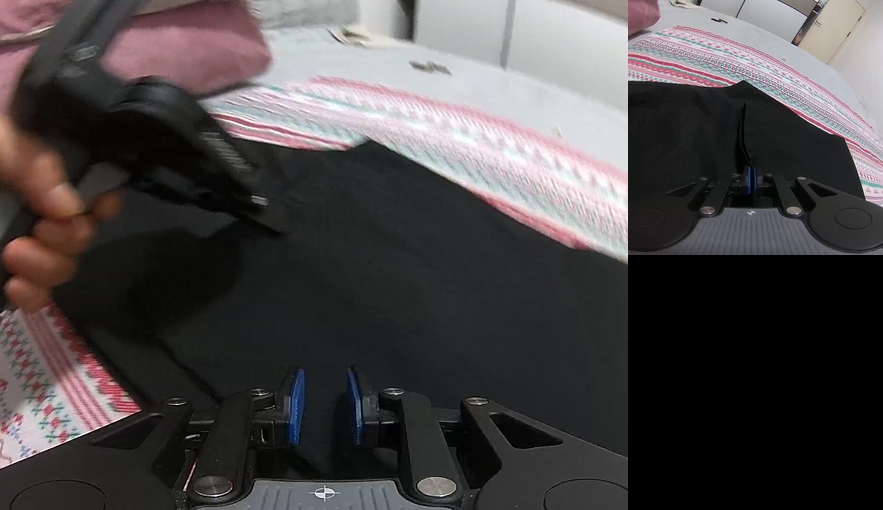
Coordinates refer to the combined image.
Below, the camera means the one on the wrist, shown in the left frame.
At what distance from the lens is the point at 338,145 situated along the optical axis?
0.416 metres

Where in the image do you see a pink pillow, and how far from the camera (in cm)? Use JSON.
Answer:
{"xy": [194, 45], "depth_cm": 52.3}

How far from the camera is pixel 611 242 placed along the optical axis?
0.913 ft

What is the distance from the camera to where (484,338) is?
0.177 m

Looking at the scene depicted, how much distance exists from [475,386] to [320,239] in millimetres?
131

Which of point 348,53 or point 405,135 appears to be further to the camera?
point 348,53

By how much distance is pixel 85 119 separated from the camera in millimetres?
129

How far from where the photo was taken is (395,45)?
1330 millimetres

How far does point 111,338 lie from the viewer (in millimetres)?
177

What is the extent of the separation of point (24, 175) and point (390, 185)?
260 mm

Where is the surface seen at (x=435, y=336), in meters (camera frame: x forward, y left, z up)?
(0.180, -0.061, -0.040)

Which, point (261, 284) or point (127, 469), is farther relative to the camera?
point (261, 284)

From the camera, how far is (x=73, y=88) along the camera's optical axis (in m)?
0.117

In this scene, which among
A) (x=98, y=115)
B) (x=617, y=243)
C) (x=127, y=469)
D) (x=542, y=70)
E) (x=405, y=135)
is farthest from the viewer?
(x=542, y=70)

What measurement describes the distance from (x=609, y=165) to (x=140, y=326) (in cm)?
64.7

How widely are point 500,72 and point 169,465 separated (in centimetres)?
138.5

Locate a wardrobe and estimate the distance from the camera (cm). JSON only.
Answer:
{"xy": [555, 23], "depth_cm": 135.9}

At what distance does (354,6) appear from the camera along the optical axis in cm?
149.8

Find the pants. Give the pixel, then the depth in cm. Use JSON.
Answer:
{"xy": [428, 263], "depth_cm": 22.6}

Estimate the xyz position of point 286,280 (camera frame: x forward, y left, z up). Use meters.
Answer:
(0.212, 0.015, -0.014)
